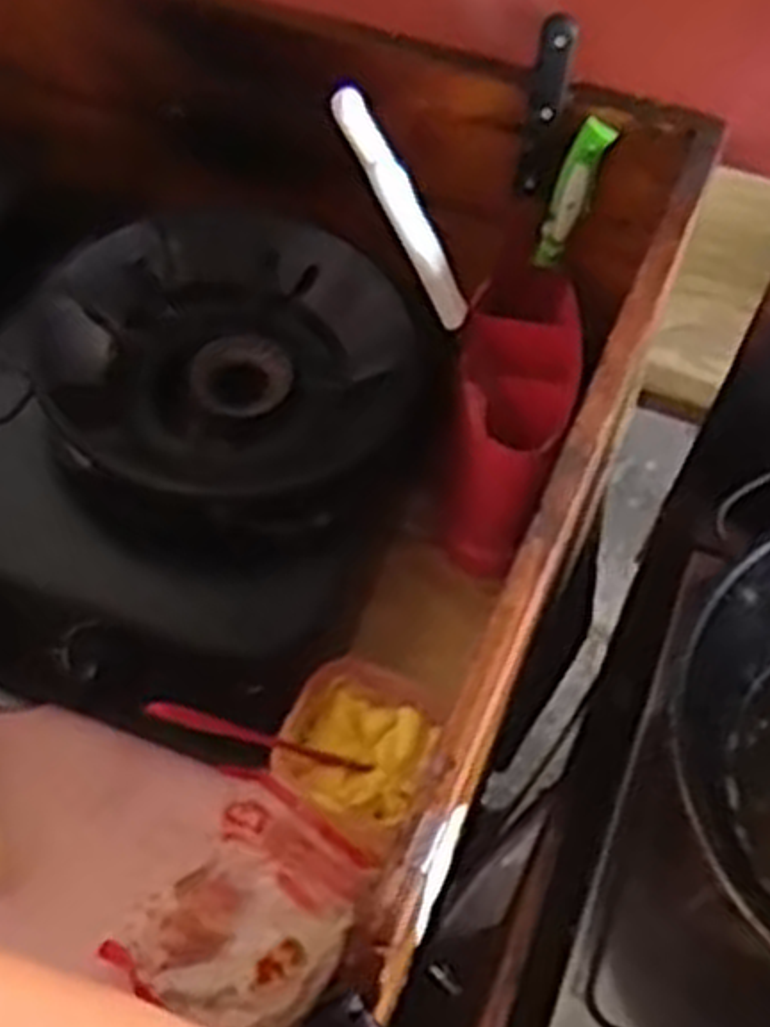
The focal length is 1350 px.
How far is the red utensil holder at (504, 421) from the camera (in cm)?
90.2
